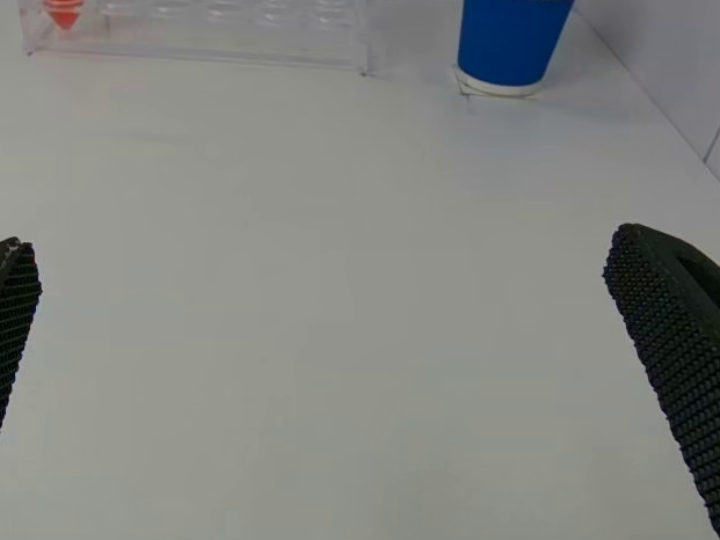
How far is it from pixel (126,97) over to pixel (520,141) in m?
0.243 m.
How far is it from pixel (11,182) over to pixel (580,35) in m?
0.463 m.
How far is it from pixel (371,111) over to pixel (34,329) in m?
0.267 m.
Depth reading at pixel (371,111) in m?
0.483 m.
